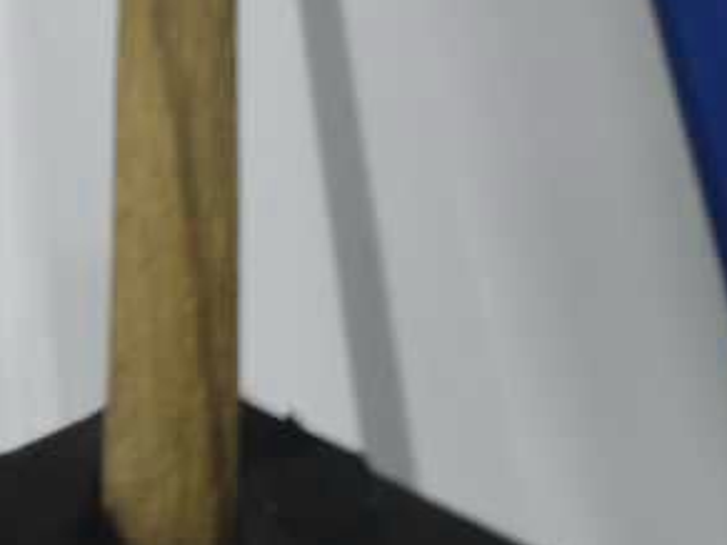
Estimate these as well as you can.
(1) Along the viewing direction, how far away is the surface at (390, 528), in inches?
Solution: about 4 in
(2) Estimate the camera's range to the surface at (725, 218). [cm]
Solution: about 37 cm
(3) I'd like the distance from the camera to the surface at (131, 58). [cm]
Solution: about 13 cm
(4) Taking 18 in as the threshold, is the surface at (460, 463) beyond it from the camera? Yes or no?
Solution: no
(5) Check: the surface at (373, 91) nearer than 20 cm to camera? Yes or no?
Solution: no
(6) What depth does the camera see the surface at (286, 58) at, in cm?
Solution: about 35 cm
